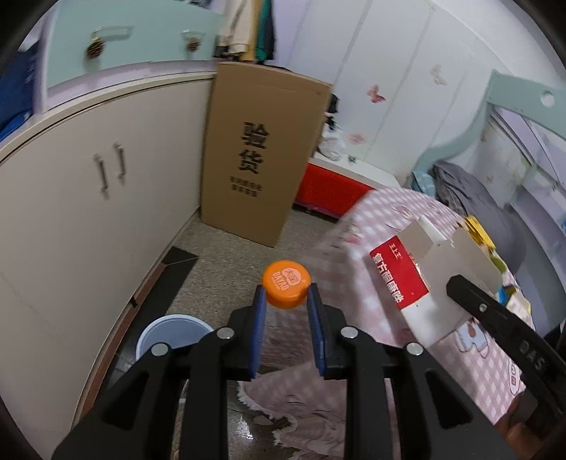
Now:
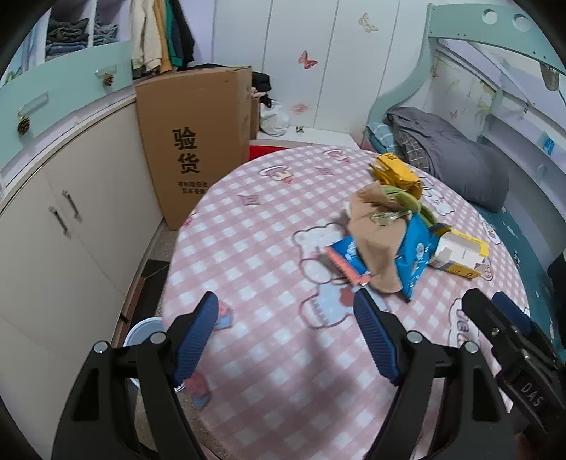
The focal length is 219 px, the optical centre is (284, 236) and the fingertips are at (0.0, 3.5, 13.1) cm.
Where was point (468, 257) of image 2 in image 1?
[521, 312]
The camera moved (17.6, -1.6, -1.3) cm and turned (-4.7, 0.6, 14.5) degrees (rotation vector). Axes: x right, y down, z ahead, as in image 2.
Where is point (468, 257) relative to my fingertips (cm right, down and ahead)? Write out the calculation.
Same point in image 1: (521, 312)
Lens distortion: too large to triangulate
Estimated depth ≈ 18.9 cm
Right of the camera ≈ 21.8 cm
Down from the camera ≈ 2.5 cm
Offset = (right, down, depth) - fingertips = (21.8, 2.5, 18.9) - (0.0, 3.5, 13.1) = (21.8, -1.0, 5.8) cm
Would the fingertips close on that exact spot? no
